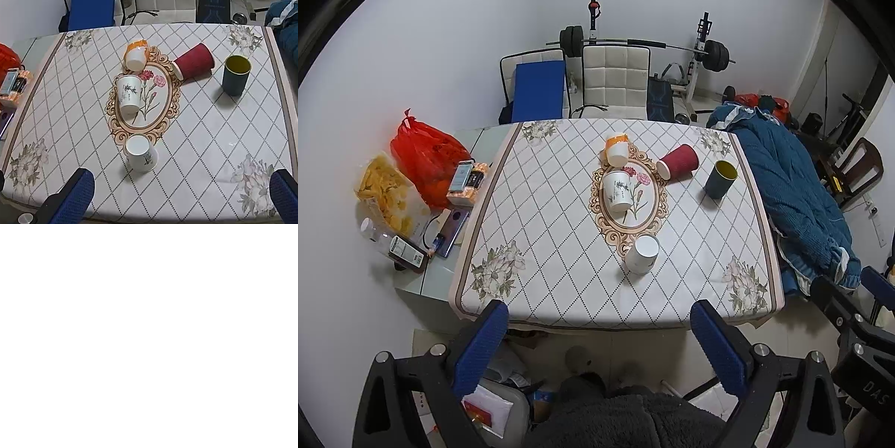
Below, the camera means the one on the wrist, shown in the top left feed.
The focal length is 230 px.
The true width of the dark teal cup seen at <236, 75> is 2.7 in.
Based on the photo, the length of the white printed cup seen at <128, 94> is estimated at 4.4 in.
The orange-and-white cup seen at <136, 55> is at a depth of 27.1 in.
